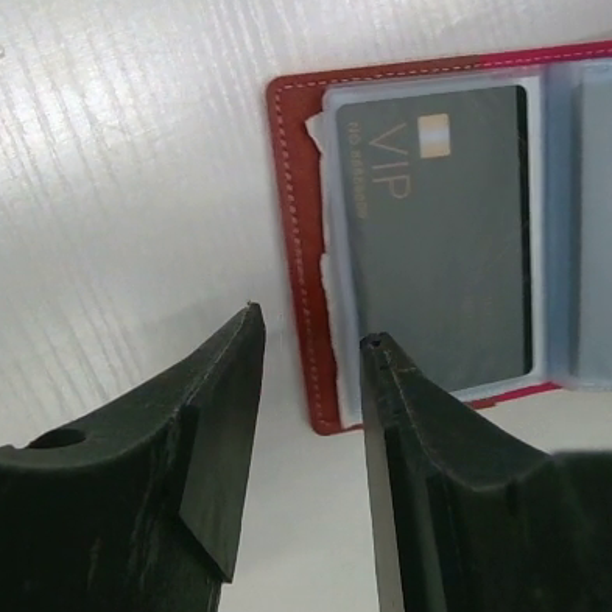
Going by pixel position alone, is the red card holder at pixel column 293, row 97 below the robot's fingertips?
No.

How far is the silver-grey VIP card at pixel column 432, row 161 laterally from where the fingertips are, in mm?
From here, 33mm right.

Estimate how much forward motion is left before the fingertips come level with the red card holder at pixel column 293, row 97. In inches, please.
2.2in more.

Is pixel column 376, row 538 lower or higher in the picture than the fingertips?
Pixel column 376, row 538 is lower in the picture.

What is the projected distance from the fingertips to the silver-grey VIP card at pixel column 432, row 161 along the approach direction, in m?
That'd be 0.045m.

